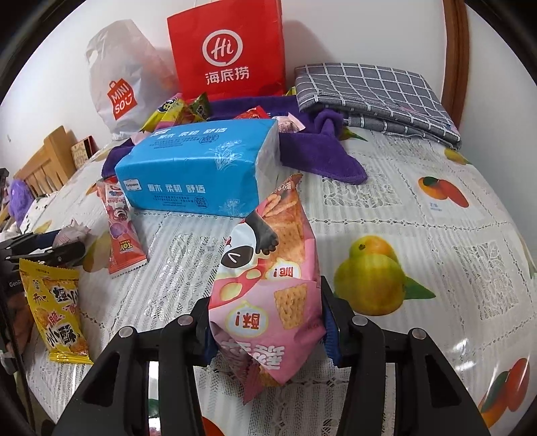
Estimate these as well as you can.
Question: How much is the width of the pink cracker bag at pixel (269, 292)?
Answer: 4.7 cm

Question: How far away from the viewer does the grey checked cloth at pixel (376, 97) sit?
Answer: 29.4 cm

